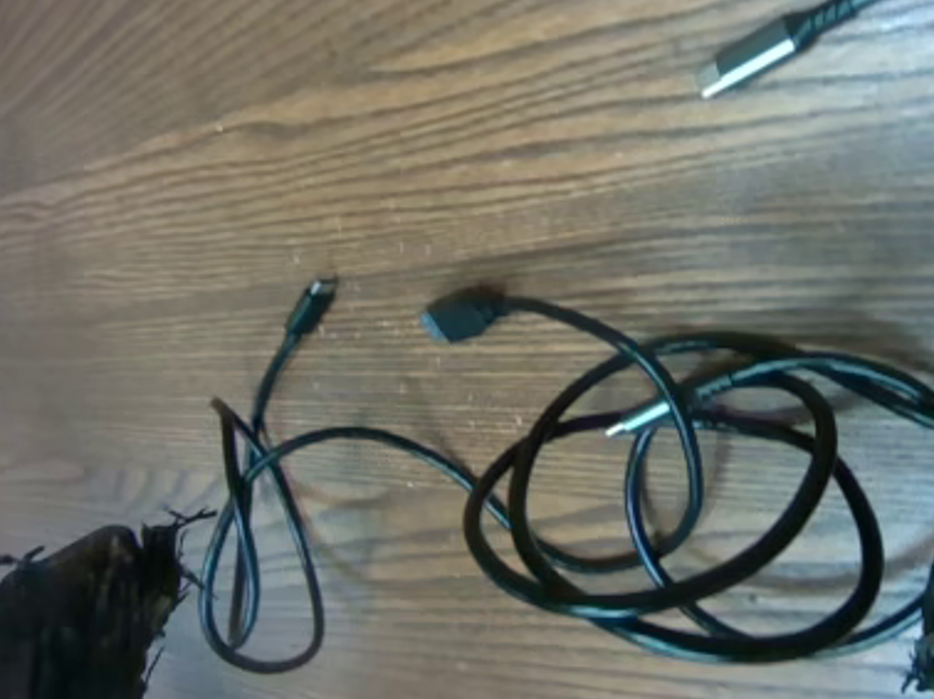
How far ahead of your fingertips is the silver connector @ x=769, y=45, counting only the way the gripper faces in cm? No need to be exact.
14
Shift the hand to face the silver connector @ x=769, y=45: how much over and up or down in cm? No need to be exact. Use signs: + is right and down.
+6, -4
